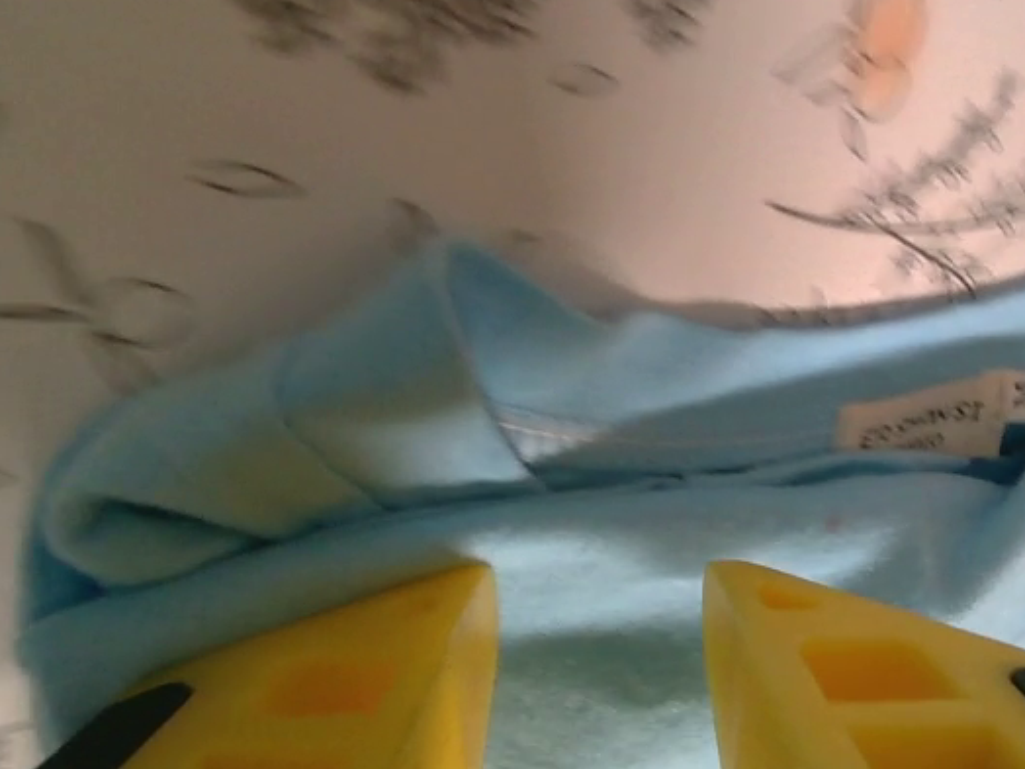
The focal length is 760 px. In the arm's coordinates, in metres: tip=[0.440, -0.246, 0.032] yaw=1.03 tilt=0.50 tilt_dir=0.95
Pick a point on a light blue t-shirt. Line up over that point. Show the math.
Light blue t-shirt: pixel (597, 501)
Where the gripper would land: (586, 578)
Offset right in the image: about 0.003 m
Offset up in the image: about 0.009 m
Image right, in the arm's axes = (cos(yaw), sin(yaw)) = (cos(1.03), sin(1.03)) = (0.515, 0.857)
Image up, in the arm's axes = (-sin(yaw), cos(yaw)) = (-0.857, 0.515)
Move = offset right * image right + offset up * image up = 0.003 * (0.515, 0.857) + 0.009 * (-0.857, 0.515) = (-0.006, 0.007) m
Goal = tip + move = (0.440, -0.246) + (-0.006, 0.007) = (0.434, -0.239) m
Distance to move = sqrt((-0.006)^2 + 0.007^2) = 0.009 m
Lined up before the move (within 0.02 m)? 0.009 < 0.02, so yes
